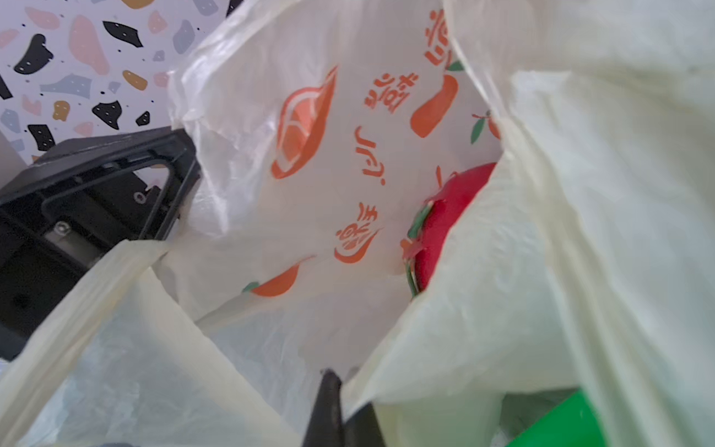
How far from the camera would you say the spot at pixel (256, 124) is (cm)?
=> It's 15 centimetres away.
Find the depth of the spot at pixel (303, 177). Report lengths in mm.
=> Depth: 168 millimetres.
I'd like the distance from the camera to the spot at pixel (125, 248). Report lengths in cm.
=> 15 centimetres from the camera.
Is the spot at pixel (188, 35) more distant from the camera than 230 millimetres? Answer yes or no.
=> Yes.
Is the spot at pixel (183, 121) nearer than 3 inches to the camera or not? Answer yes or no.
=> No.
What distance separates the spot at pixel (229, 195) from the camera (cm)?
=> About 15 centimetres.
